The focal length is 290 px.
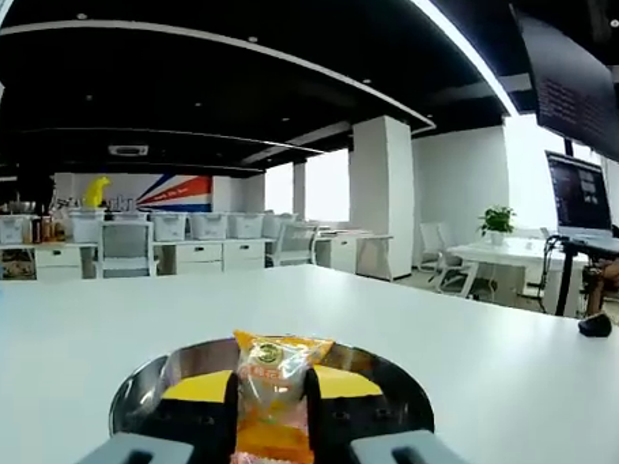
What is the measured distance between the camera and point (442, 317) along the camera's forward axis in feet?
1.79

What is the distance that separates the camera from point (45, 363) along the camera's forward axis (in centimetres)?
23.0

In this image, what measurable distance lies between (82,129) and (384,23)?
481.9 centimetres

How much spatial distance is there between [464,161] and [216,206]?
191.02 inches

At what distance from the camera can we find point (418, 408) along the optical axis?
14.2cm

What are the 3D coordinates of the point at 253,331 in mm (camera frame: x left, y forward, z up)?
(95, 476, -175)

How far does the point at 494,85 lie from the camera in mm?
2568

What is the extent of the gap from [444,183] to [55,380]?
205.14 inches

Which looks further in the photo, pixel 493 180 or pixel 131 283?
pixel 493 180

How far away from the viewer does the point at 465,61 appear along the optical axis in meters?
2.61

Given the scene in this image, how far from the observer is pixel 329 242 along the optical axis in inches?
116.39

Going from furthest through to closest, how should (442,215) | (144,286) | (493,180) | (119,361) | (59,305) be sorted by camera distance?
(442,215)
(493,180)
(144,286)
(59,305)
(119,361)

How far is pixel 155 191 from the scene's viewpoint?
208.17 inches

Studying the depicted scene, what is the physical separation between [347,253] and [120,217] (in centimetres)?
231.0

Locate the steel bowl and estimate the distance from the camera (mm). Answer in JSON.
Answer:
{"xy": [402, 388], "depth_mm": 174}

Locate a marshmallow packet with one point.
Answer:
(275, 372)

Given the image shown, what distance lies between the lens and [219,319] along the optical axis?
20.54 inches

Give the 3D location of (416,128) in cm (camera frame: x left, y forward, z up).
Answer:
(-194.7, 460.9, 180.3)

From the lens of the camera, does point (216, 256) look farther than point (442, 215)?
No
